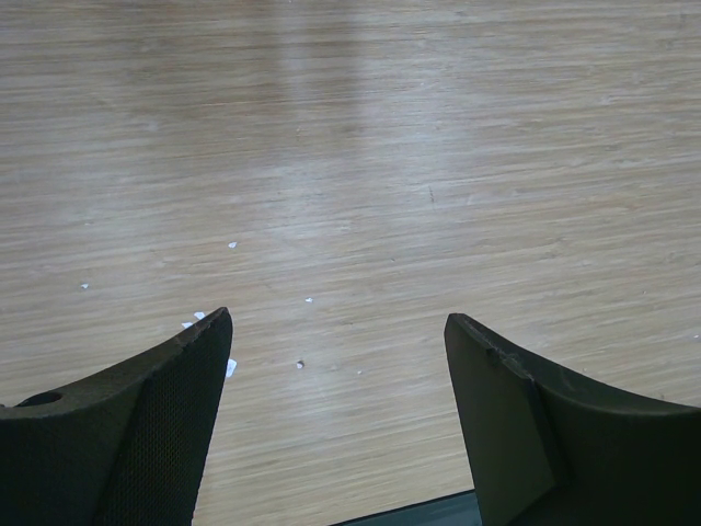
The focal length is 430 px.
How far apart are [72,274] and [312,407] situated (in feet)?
0.596

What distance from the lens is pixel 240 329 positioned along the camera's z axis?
26.9 cm

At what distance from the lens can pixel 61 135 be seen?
7.57 inches

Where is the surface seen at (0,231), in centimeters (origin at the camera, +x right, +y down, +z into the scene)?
(-17.1, -1.6, 20.7)

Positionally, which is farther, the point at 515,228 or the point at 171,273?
the point at 515,228

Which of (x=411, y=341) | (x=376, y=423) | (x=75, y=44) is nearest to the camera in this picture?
(x=75, y=44)

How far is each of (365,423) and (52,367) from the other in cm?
21.9

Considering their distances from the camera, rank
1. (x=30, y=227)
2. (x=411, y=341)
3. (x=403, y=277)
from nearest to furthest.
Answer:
(x=30, y=227) < (x=403, y=277) < (x=411, y=341)

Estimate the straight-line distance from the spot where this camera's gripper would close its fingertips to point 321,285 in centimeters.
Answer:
11.8

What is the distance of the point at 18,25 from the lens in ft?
0.557

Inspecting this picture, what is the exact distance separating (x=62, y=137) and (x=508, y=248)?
10.10 inches

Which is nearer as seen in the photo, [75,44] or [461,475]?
[75,44]

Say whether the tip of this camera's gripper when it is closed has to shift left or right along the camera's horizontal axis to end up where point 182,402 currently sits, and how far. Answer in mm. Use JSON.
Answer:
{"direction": "left", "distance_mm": 37}

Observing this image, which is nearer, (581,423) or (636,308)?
(581,423)

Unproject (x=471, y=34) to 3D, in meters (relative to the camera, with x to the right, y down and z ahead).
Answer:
(0.059, -0.114, 0.210)

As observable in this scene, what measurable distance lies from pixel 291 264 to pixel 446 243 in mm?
97

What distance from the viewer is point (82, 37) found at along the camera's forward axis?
17.6cm

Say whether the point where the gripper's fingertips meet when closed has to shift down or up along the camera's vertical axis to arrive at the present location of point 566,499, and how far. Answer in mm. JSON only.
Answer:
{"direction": "down", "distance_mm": 21}

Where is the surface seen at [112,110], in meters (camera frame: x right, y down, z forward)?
(-0.108, -0.070, 0.192)

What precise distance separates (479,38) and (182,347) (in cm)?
20.0

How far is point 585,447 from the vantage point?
0.210 feet

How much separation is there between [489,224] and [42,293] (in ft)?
0.851

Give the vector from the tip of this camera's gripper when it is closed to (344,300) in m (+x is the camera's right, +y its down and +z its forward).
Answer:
(-0.001, 0.004, 0.126)

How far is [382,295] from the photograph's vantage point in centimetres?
28.1

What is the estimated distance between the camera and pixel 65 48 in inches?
6.95

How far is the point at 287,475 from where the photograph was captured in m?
0.355

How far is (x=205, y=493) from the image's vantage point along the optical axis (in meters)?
0.343
